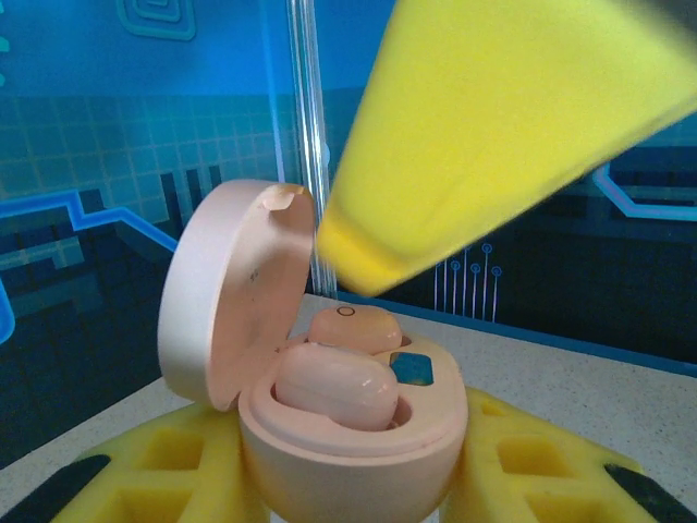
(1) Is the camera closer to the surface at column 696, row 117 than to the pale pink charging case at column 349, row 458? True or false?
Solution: False
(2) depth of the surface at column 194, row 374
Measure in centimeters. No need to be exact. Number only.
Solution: 7
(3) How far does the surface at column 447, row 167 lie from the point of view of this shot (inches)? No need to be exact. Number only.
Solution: 2
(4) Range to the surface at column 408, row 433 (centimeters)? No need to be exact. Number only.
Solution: 6
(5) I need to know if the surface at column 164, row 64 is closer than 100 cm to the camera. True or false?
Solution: True
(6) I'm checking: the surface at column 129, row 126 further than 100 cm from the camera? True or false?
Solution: False
